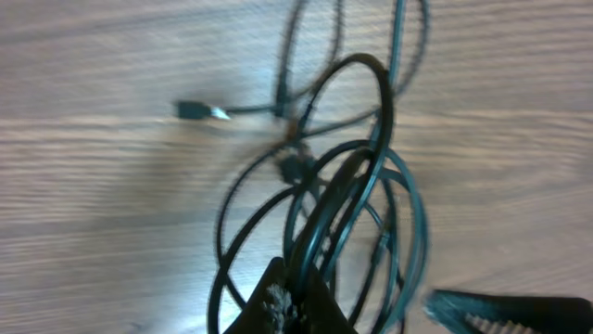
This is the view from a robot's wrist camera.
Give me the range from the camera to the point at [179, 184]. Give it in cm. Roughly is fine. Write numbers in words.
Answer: twenty-three centimetres
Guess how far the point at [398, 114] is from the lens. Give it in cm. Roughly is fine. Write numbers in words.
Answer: twenty-five centimetres
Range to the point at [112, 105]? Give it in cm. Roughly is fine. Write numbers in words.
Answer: twenty-one centimetres
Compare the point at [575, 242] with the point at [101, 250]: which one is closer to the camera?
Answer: the point at [101, 250]
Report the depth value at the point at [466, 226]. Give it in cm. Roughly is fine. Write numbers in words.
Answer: twenty-nine centimetres
